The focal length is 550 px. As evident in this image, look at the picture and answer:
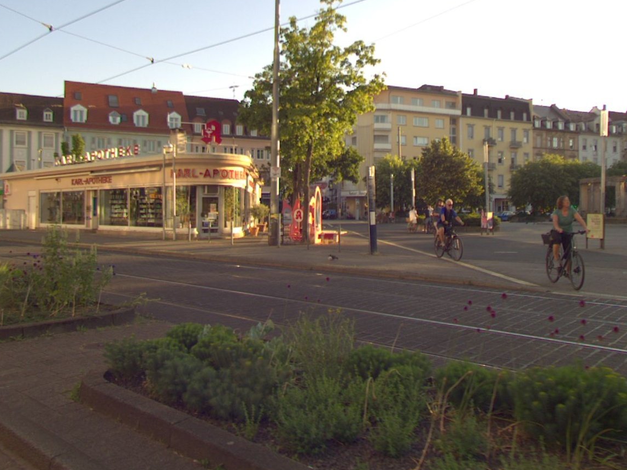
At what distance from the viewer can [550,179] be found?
6451 centimetres

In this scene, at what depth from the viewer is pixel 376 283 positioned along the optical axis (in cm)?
1142

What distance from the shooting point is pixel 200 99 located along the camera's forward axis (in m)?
77.9

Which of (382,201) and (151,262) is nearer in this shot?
(151,262)

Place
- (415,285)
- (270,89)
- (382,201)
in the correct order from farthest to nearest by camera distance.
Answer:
1. (382,201)
2. (270,89)
3. (415,285)

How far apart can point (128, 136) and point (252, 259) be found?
5665cm

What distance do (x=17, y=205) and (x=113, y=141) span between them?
30.0 metres

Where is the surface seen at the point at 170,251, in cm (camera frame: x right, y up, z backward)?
(-543, -60, -2075)

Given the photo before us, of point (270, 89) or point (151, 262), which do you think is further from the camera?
point (270, 89)

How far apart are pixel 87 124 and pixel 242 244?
51.0 meters

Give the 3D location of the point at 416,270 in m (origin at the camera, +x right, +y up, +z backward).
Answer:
(2.67, -0.87, -14.21)

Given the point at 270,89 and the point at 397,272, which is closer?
the point at 397,272

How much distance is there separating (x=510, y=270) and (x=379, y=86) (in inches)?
468

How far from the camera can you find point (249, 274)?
13.0m

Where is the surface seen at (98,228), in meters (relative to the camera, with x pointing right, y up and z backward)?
(-12.44, 0.37, -31.60)

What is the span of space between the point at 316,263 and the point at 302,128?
784 centimetres

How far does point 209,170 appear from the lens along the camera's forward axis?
85.7 feet

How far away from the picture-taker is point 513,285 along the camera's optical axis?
1143 centimetres

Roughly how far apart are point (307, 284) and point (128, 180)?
20.7m

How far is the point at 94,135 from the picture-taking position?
66479mm

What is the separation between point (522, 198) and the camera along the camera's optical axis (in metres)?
65.2

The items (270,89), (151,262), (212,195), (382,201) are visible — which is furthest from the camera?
(382,201)

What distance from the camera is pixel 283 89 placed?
22.8m
